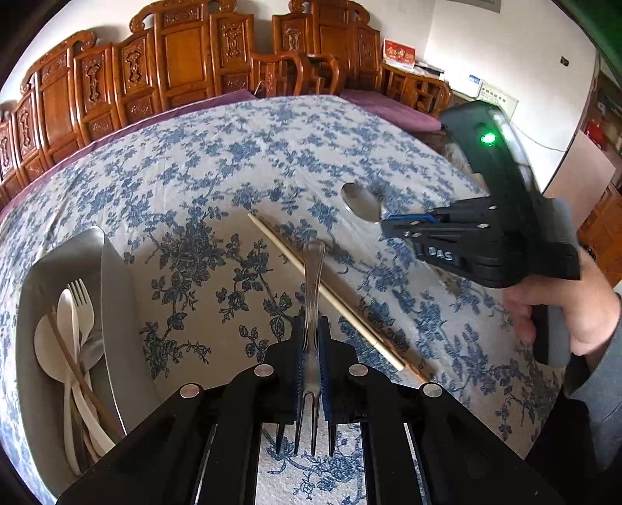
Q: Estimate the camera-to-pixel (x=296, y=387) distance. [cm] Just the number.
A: 7.4
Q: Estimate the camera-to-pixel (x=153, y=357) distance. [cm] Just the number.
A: 13.7
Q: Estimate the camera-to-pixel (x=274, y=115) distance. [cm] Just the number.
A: 41.4
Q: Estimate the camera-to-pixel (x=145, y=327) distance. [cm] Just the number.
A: 14.9
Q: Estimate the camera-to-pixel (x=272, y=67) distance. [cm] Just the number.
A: 67.1
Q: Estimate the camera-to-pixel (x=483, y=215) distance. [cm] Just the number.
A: 14.4
